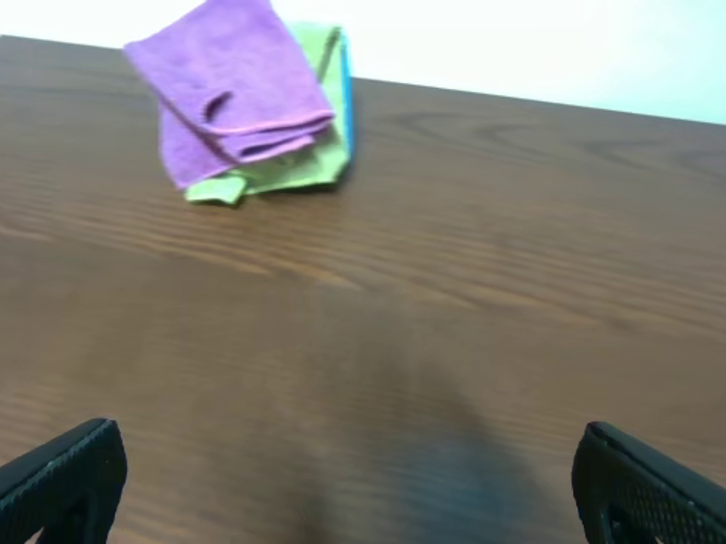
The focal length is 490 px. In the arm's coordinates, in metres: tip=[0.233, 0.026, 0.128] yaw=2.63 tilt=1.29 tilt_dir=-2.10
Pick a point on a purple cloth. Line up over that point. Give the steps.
Purple cloth: pixel (223, 65)
Going straight down, the gripper lands: below the picture
Offset right in the picture ≈ -0.088 m
Offset up in the picture ≈ 0.319 m
Picture right, in the arm's axes = (cos(yaw), sin(yaw)) = (cos(2.63), sin(2.63)) = (-0.872, 0.490)
Picture up, in the arm's axes = (-sin(yaw), cos(yaw)) = (-0.490, -0.872)
Move = offset right × picture right + offset up × picture up = -0.088 × (-0.872, 0.490) + 0.319 × (-0.490, -0.872) = (-0.080, -0.321) m
Goal = tip + move = (0.233, 0.026) + (-0.080, -0.321) = (0.153, -0.295) m
Length of the move = √((-0.080)² + (-0.321)²) = 0.331 m
Lined up to begin with (within 0.02 m)? 0.331 ≥ 0.02, so no
